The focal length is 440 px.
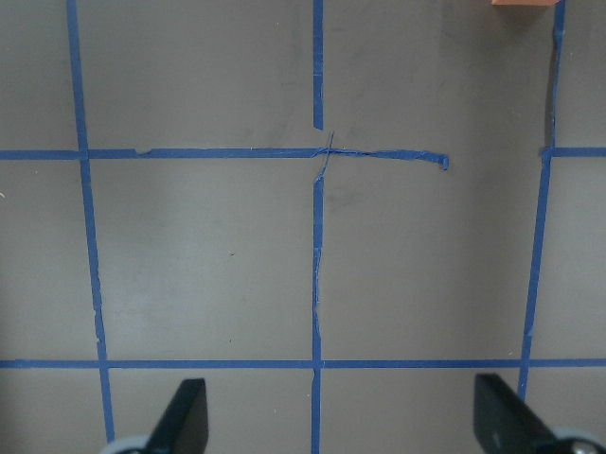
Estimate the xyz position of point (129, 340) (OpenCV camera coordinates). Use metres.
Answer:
(-0.198, 0.127, 0.499)

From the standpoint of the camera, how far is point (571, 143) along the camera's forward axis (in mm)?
455

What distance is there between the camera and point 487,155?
1.500ft

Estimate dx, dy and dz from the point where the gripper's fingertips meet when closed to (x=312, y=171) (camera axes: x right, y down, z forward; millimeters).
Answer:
(-3, -118, 300)

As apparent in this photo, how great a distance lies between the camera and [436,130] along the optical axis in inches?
17.81

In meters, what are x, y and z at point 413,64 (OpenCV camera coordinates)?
(0.109, -0.164, 0.440)

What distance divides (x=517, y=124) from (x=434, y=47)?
0.117m

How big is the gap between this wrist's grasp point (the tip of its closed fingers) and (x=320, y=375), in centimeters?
36.4

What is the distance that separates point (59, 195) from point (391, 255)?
361 millimetres

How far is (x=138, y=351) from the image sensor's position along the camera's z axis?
0.502 m

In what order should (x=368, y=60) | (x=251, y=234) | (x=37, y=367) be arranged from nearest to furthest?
(x=368, y=60)
(x=251, y=234)
(x=37, y=367)

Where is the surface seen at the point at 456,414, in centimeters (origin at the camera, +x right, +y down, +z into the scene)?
(18.0, 22.0, 51.7)

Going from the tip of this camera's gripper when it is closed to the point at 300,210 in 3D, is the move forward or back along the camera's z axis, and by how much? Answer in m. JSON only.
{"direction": "forward", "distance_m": 0.309}

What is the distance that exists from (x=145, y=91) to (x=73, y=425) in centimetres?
39.8

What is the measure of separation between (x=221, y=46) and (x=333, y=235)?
22.4 centimetres

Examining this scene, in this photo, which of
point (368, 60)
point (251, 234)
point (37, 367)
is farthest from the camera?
point (37, 367)

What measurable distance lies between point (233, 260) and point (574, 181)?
1.222 ft

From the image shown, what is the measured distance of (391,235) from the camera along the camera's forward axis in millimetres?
474

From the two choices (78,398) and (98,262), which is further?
(78,398)

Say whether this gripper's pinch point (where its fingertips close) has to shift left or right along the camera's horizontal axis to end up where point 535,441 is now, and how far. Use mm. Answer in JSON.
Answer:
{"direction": "right", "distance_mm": 46}

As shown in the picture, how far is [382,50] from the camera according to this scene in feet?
1.434

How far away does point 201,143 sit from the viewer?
17.92 inches

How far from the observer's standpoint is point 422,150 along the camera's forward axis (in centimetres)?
45.7

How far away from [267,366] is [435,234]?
241 mm

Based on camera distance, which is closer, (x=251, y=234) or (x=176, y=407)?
(x=176, y=407)

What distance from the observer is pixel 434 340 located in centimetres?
49.9

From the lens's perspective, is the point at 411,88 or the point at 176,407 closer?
the point at 176,407
